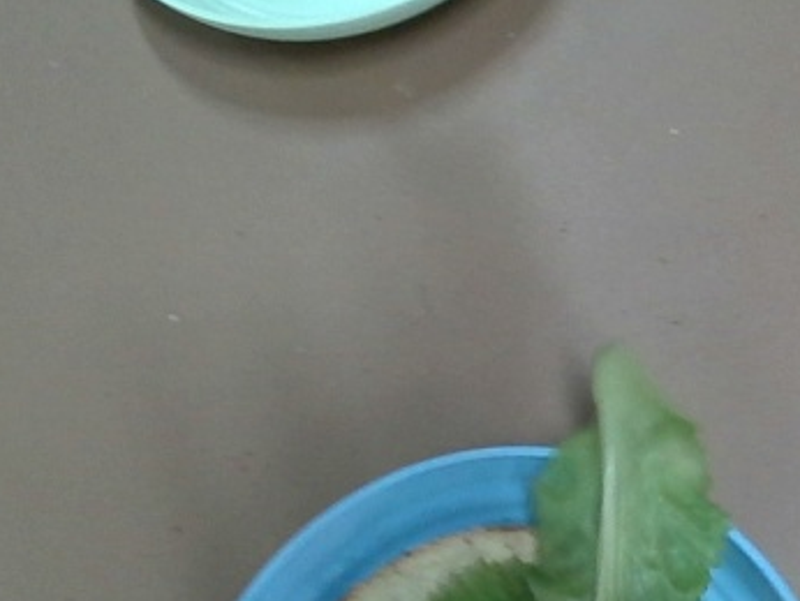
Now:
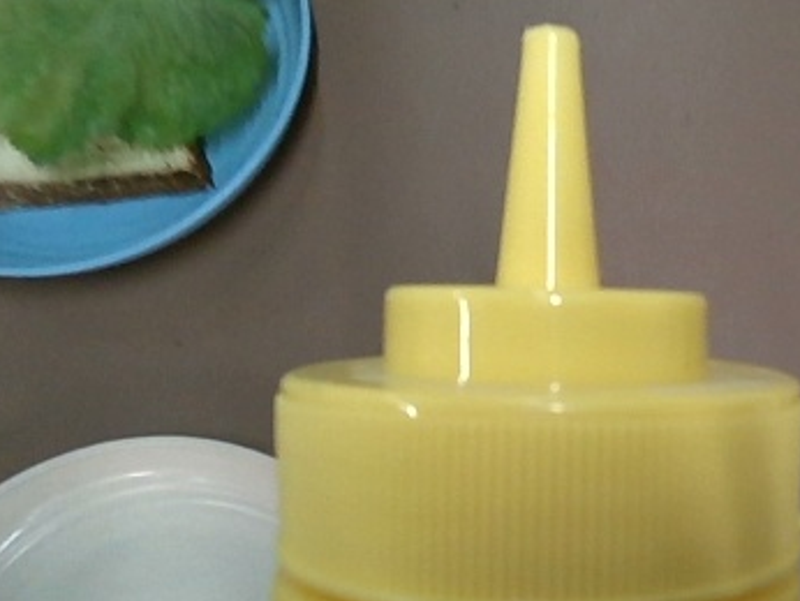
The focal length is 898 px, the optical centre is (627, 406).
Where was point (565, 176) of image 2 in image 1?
moved
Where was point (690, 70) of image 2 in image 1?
out of view
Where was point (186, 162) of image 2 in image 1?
out of view
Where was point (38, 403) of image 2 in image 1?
out of view
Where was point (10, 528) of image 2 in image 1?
out of view
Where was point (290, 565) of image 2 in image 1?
out of view
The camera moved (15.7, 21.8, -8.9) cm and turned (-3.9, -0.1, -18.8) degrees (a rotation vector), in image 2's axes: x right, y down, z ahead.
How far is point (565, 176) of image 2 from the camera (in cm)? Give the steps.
In image 1: it moved, so can't triangulate
Depth ~ 9.8 cm
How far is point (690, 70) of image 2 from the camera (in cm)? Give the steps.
In image 1: out of view, so can't triangulate
Depth ~ 38.4 cm
